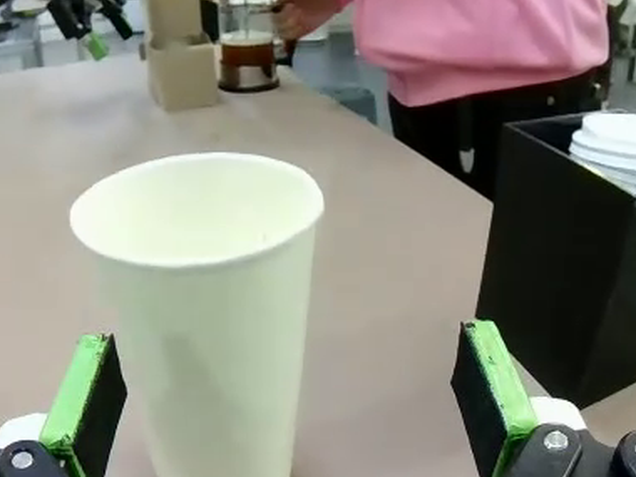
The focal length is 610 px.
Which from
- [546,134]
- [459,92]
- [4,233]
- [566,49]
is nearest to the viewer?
[546,134]

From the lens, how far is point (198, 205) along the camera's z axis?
0.781 ft

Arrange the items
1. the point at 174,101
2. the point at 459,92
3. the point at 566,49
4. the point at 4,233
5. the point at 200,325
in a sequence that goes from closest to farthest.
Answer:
the point at 200,325
the point at 4,233
the point at 566,49
the point at 459,92
the point at 174,101

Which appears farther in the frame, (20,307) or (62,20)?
(62,20)

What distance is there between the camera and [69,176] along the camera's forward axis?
2.084ft

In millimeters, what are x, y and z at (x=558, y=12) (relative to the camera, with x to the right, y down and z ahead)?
(281, -251, 630)

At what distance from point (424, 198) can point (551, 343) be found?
26.6 centimetres

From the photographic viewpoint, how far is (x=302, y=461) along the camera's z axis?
31.0 centimetres

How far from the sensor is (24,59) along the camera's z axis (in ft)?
7.080

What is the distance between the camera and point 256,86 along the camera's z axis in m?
0.922

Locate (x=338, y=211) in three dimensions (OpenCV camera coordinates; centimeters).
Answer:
(2.0, -2.4, 56.3)

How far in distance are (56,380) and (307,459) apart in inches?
6.60

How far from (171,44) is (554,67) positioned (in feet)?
1.820

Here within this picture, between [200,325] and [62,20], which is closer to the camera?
[200,325]

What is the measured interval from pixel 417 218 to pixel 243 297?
0.384 m

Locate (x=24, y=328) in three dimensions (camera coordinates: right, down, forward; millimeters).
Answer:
(-207, 68, 398)

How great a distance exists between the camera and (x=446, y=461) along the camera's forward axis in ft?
1.014

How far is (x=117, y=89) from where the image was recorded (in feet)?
3.083

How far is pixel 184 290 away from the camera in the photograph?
0.581 feet

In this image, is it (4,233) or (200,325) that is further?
(4,233)

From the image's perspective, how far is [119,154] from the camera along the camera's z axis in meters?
0.687

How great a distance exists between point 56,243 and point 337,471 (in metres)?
0.335

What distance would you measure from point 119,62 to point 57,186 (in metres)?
0.590
